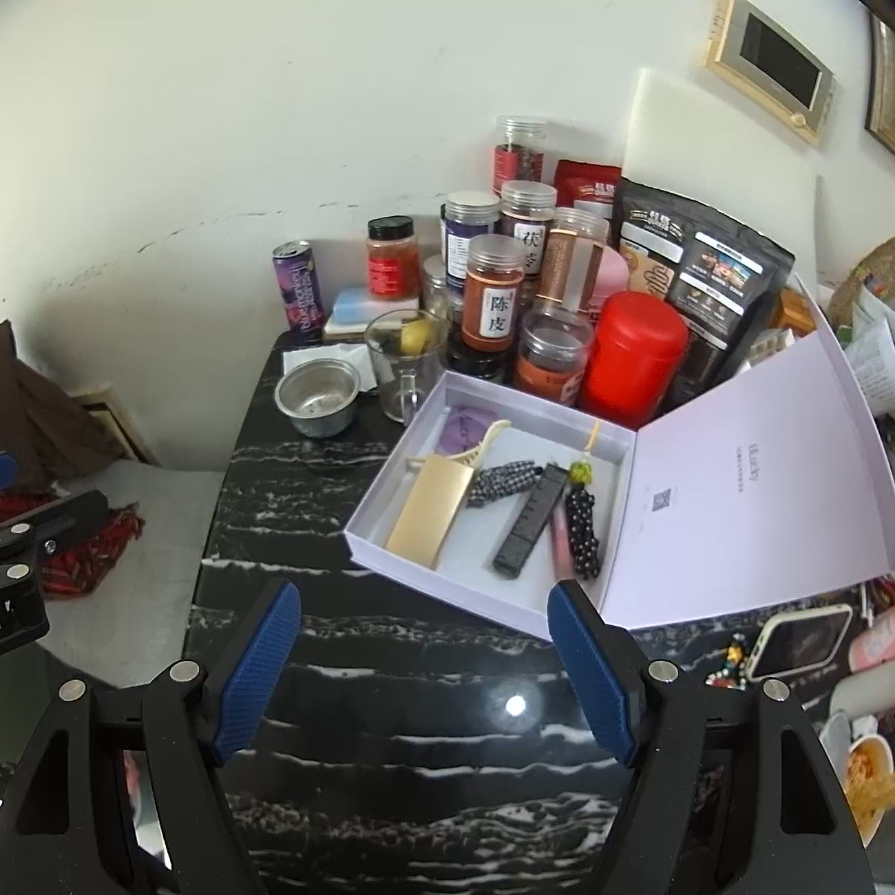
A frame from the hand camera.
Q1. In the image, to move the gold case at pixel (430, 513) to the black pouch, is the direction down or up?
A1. up

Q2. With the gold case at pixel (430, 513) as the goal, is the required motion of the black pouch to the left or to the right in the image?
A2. left

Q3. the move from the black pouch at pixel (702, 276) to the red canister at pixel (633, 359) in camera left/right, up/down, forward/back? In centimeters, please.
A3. 9.7 left, 10.3 down and 2.2 forward

